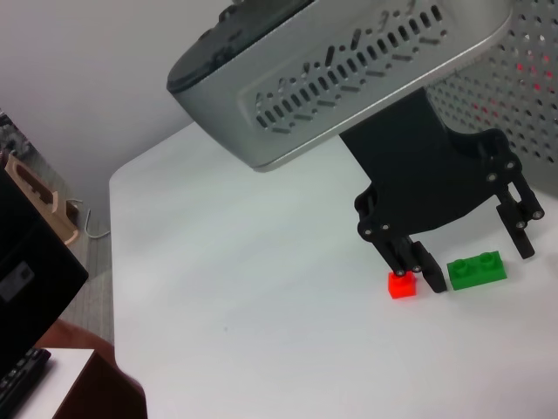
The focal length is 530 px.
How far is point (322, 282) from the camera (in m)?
0.39
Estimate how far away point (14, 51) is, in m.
0.67
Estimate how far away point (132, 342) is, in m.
0.44
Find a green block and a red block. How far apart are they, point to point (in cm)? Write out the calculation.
Green block: pixel (476, 269), depth ≈ 32.1 cm
Red block: pixel (402, 285), depth ≈ 33.6 cm
Gap across the image ≈ 4.3 cm
Depth gap = 33.6 − 32.1 = 1.5 cm
Total distance = √(gap across the image² + depth gap²) = √(4.3² + 1.5²) = 4.6 cm
